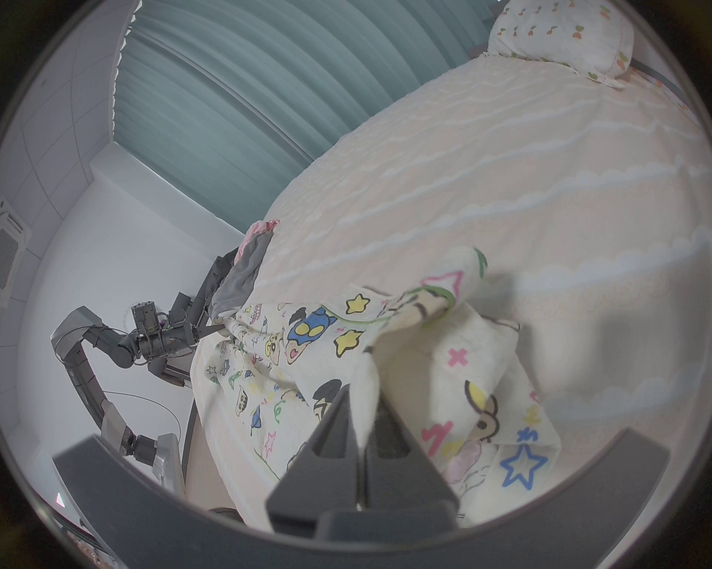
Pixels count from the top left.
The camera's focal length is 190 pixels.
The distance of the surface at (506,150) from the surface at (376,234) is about 0.185 m.
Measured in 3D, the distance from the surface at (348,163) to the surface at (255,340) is 0.534 m.
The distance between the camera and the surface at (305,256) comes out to 0.355 m.
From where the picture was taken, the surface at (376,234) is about 0.234 m away.
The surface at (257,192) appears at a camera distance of 1.743 m.
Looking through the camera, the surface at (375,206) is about 0.270 m away.
